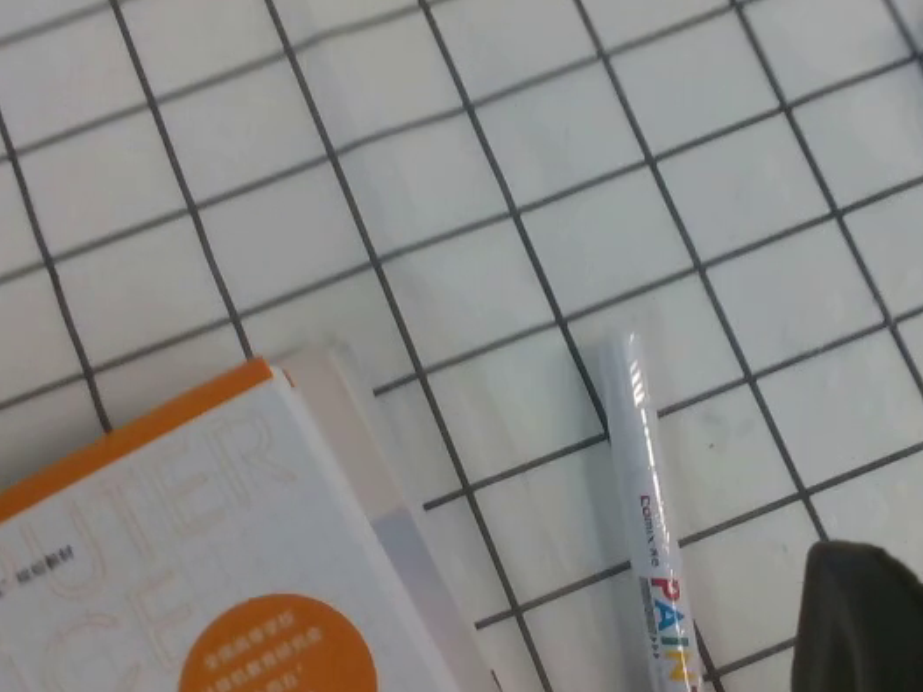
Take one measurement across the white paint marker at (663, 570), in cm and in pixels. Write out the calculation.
Actual size ≈ 1.4 cm
Edge pixels: (635, 575), (681, 567)
Size in the image = sqrt((681 - 635)^2 + (575 - 567)^2) = 47 px
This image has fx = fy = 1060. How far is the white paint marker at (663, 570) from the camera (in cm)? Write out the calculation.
Distance from the camera = focal length * actual size / size in the image = 1060 * 1.4 / 47 = 31.6 cm
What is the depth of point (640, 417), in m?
0.32
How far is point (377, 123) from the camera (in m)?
0.35
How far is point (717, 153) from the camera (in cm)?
34.5
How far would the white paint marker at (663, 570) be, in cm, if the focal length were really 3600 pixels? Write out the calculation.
Distance from the camera = focal length * actual size / size in the image = 3600 * 1.4 / 47 = 107.2 cm
